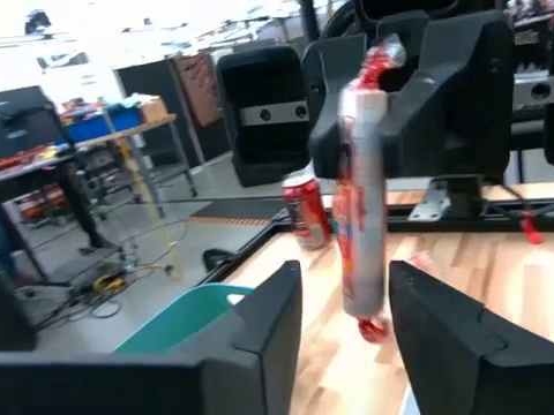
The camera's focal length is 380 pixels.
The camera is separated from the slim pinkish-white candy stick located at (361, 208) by 0.3 ft.
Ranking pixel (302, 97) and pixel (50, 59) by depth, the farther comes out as pixel (50, 59).
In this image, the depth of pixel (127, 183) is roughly 17.4 ft.
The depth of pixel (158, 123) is 13.3 ft.
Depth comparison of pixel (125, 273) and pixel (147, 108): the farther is pixel (147, 108).
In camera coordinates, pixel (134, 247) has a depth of 11.9 ft.
